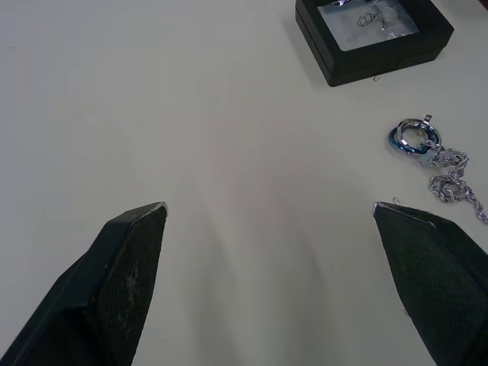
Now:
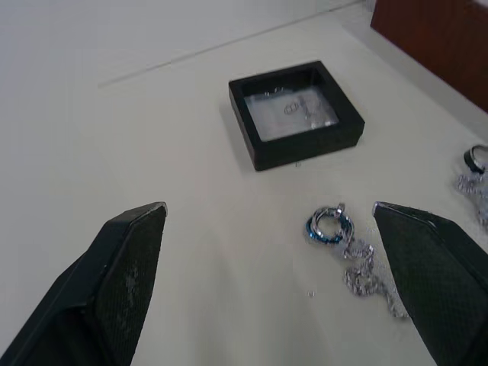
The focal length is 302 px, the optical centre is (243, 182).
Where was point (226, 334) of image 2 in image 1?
[316, 235]
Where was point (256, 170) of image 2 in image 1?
[330, 86]
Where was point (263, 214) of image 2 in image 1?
[342, 127]
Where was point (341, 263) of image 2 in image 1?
[426, 173]
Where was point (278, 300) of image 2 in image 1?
[365, 206]
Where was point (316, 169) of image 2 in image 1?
[395, 83]
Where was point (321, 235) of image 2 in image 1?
[407, 144]
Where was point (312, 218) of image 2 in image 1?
[396, 129]
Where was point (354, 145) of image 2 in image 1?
[434, 59]
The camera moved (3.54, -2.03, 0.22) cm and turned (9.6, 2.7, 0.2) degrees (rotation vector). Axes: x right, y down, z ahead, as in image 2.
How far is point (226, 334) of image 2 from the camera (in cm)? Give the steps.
Match in image 1: (316, 235)
Lens distortion: small
Corrected for the turn = (316, 235) rotated by (-9.6, -2.7, -0.2) degrees = (304, 288)
Shift in x = 304 - 226 = 78 px
Pixels from centre = 304 - 243 = 61 px
Depth = (focal length * move right - pixels from centre * move ahead) / shift = (302 * 3.54 - 61 * 0.22) / 78 = (1069.08 - 13.42) / 78 = 1055.66 / 78 = 13.5 cm
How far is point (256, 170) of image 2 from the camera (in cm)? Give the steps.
Match in image 1: (330, 86)
Lens distortion: small
Corrected for the turn = (330, 86) rotated by (-9.6, -2.7, -0.2) degrees = (312, 140)
Shift in x = 312 - 256 = 56 px
Pixels from centre = 312 - 243 = 69 px
Depth = (focal length * move right - pixels from centre * move ahead) / shift = (302 * 3.54 - 69 * 0.22) / 56 = (1069.08 - 15.18) / 56 = 1053.9 / 56 = 18.8 cm
